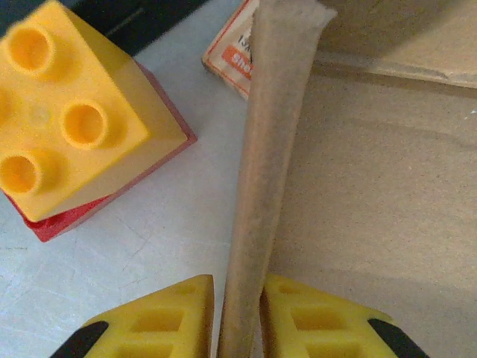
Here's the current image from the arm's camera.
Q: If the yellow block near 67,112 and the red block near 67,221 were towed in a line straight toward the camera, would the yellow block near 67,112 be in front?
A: yes
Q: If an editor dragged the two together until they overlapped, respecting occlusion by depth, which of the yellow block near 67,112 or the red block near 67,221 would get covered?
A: the red block
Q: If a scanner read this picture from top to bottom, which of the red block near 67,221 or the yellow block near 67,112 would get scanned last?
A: the red block
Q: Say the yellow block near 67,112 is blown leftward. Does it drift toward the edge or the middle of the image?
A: the edge
